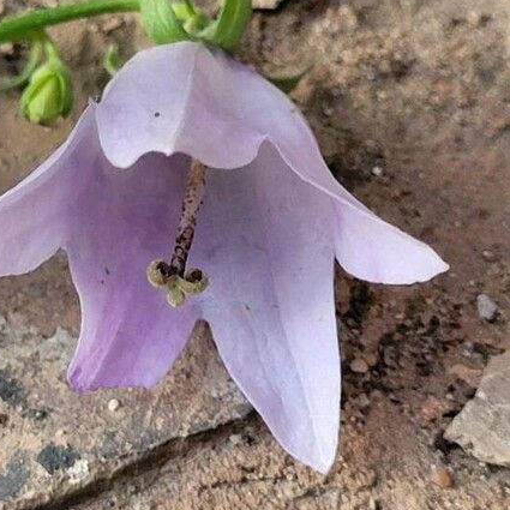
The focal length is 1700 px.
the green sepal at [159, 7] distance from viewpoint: 182 millimetres
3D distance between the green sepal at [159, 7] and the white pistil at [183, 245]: 27 millimetres
